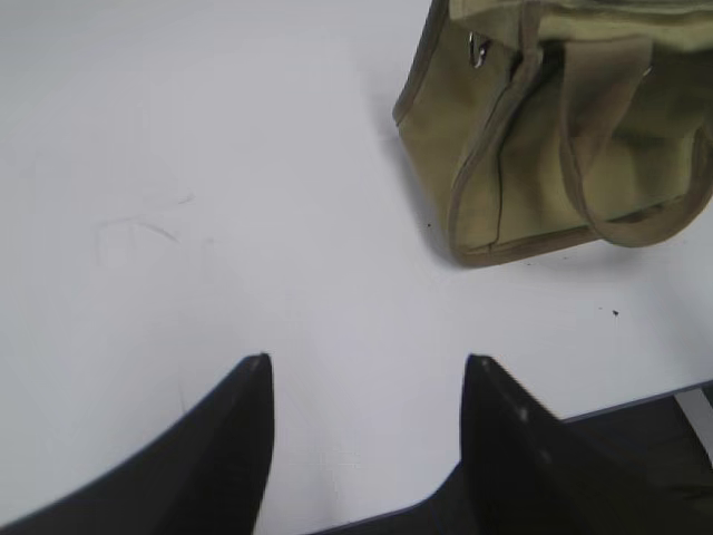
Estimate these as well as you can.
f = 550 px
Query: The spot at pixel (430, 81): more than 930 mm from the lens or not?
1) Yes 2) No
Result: 2)
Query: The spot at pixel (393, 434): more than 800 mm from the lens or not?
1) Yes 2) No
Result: 2)
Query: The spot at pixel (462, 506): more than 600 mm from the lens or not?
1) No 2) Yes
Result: 1)
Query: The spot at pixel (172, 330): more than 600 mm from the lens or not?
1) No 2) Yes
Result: 1)
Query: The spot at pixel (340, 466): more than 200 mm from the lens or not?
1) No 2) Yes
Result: 2)
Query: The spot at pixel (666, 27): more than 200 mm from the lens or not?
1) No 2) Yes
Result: 2)
